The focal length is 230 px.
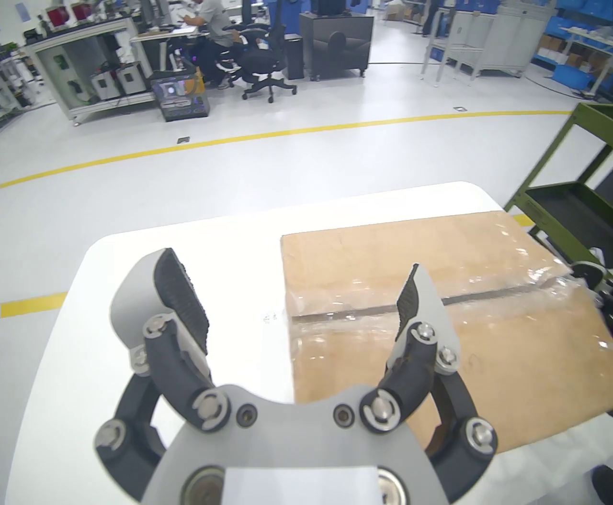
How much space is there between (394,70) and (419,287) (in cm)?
429.0

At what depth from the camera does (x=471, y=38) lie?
269.1 centimetres

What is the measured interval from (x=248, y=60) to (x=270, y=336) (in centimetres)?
306.4

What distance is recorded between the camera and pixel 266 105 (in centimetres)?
244.1

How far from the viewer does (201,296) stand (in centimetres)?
42.7

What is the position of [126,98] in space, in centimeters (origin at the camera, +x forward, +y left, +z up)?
(232.5, 185.8, 169.7)

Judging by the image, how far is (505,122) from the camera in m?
2.181

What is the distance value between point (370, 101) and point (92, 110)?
10.073 ft

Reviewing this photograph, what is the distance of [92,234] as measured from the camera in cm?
135.8

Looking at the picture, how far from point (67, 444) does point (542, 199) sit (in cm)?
145.1

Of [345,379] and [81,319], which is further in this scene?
[81,319]

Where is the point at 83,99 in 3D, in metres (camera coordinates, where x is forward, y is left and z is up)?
(2.289, 2.362, 1.708)

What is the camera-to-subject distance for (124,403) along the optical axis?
0.236 ft

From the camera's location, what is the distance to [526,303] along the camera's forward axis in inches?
8.90

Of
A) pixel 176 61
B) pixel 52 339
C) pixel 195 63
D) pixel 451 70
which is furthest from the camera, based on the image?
pixel 451 70

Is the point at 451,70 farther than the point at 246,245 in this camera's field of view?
Yes

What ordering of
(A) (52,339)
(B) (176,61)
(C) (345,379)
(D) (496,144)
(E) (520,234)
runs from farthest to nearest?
(B) (176,61) > (D) (496,144) > (A) (52,339) > (E) (520,234) > (C) (345,379)

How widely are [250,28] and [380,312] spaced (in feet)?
10.673

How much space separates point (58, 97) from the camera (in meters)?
2.163

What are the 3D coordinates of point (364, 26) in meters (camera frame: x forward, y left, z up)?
(2.569, -0.802, 2.751)

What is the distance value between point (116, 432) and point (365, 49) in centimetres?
387.2

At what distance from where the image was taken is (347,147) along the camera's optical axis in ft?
6.183

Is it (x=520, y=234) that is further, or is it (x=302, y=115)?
(x=302, y=115)
